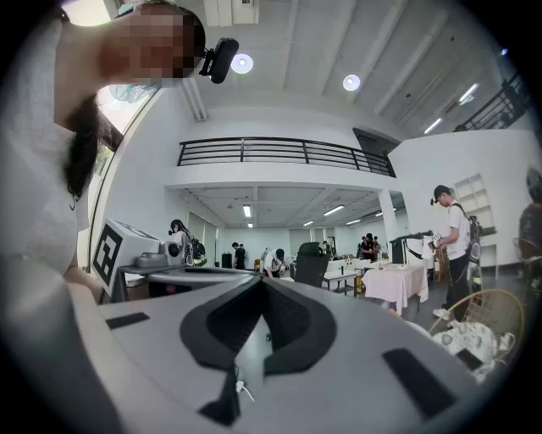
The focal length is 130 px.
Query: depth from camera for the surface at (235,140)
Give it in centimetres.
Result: 291 cm.
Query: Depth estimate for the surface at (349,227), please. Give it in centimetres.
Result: 566 cm.
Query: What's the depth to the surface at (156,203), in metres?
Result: 2.12 m.
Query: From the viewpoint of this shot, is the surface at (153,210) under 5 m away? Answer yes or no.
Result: Yes.
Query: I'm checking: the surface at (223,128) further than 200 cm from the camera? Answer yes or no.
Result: Yes.
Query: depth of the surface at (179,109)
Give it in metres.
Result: 2.32 m.
